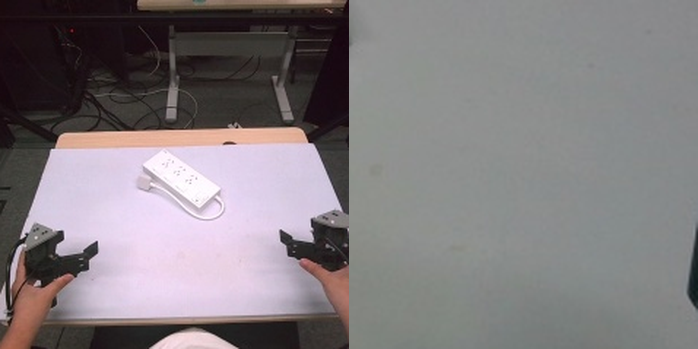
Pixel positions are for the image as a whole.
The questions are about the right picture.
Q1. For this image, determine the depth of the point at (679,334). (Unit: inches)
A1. roughly 7.2 in

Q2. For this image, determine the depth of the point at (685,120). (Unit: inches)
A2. roughly 10.3 in

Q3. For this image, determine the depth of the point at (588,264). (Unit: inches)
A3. roughly 7.8 in

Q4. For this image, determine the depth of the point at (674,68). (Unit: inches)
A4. roughly 11.4 in

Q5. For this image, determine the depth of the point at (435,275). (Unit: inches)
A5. roughly 7.5 in

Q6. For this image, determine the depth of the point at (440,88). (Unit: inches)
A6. roughly 10.5 in

